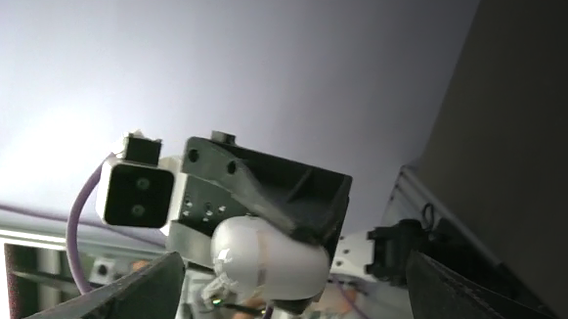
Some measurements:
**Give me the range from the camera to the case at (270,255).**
13.8cm.

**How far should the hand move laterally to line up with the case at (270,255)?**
Left 0.9cm.

